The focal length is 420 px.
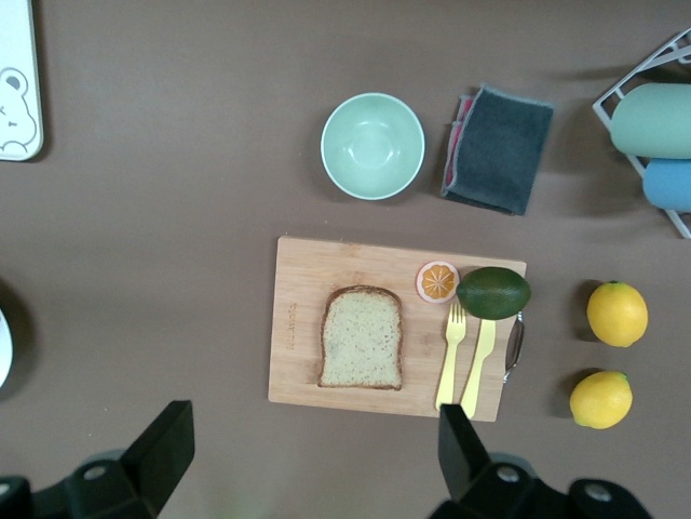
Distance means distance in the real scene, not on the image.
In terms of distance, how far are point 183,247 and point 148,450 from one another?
0.48 metres

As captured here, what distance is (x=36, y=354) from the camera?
596 millimetres

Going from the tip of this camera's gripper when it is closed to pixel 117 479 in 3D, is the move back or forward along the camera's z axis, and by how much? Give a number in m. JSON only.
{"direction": "back", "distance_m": 0.060}

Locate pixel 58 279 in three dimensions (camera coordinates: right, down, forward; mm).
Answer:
(-401, 25, 573)

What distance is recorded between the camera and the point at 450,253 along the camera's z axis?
554mm

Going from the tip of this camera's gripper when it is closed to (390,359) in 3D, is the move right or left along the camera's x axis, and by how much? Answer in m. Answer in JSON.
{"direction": "right", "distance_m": 0.067}

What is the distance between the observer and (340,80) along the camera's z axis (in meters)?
0.52

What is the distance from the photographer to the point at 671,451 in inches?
24.30

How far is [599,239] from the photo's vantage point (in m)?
0.55

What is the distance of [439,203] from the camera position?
21.49 inches

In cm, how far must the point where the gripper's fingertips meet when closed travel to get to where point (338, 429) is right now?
49.1

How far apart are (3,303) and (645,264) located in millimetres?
887

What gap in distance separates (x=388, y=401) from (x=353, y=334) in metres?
0.12

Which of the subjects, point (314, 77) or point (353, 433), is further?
point (353, 433)

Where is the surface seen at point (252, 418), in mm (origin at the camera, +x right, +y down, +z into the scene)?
(-142, 232, 614)

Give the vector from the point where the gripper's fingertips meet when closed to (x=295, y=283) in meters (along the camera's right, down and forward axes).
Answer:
(-0.060, -0.030, 0.393)

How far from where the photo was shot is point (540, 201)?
1.783 feet

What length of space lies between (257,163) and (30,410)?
50.2cm

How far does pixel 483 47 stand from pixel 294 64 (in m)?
0.23

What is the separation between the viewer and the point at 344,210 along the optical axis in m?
0.55

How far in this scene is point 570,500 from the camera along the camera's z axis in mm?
97

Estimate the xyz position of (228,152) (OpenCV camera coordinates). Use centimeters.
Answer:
(-15.4, -13.9, 53.5)

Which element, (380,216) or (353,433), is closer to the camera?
(380,216)

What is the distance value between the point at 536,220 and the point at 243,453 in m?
0.54

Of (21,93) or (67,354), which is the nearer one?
(21,93)
